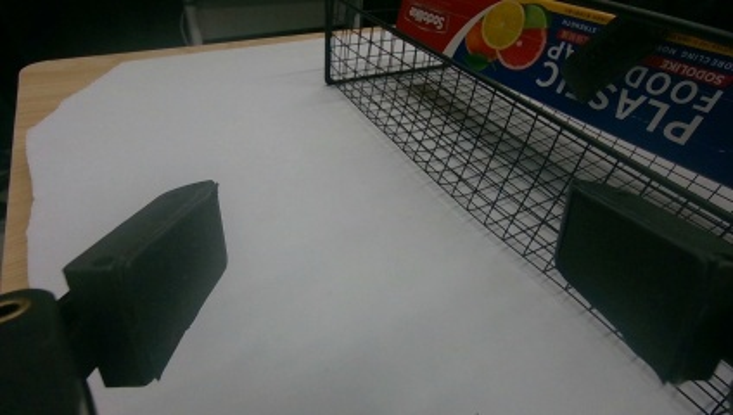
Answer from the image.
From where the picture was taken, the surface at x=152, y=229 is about 70 millimeters away.
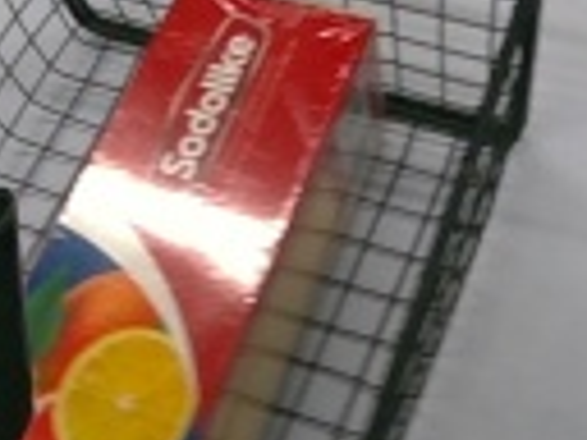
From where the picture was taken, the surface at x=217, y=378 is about 201 millimeters away.
